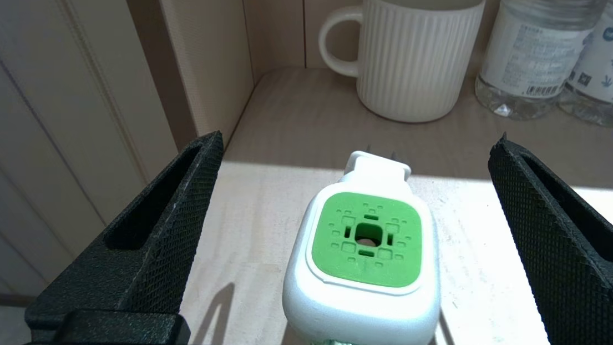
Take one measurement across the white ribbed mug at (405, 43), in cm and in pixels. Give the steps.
Physical size ≈ 11.9 cm
Endpoints: (325, 20), (467, 62)
Size in the image = √((467 − 325)² + (62 − 20)²) = 148 px
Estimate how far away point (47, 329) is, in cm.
6.2
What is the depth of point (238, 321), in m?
0.181
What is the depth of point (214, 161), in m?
0.117
